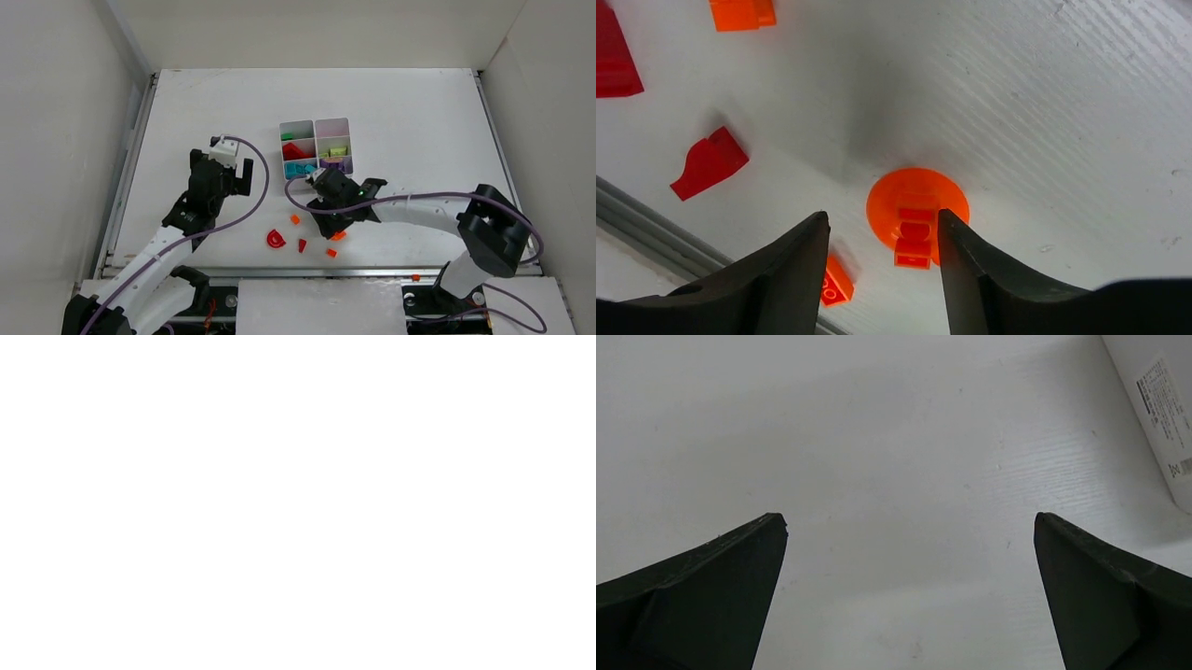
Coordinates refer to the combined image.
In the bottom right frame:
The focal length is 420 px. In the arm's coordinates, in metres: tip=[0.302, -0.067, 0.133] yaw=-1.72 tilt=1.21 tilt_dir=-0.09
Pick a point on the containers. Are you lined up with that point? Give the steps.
Containers: pixel (1167, 385)
Spot straight below the gripper: (942, 561)
Offset right in the image ~ 0.127 m
Offset up in the image ~ 0.084 m
Image right, in the arm's axes = (cos(yaw), sin(yaw)) = (cos(-1.72), sin(-1.72)) = (-0.149, -0.989)
Image up, in the arm's axes = (-sin(yaw), cos(yaw)) = (0.989, -0.149)
Move = offset right * image right + offset up * image up = 0.127 * (-0.149, -0.989) + 0.084 * (0.989, -0.149) = (0.064, -0.138) m
Target = tip + move = (0.302, -0.067) + (0.064, -0.138) = (0.366, -0.205) m
Length of the move = sqrt(0.064**2 + (-0.138)**2) = 0.152 m
Lined up (within 0.02 m)? 0.152 >= 0.02, so no
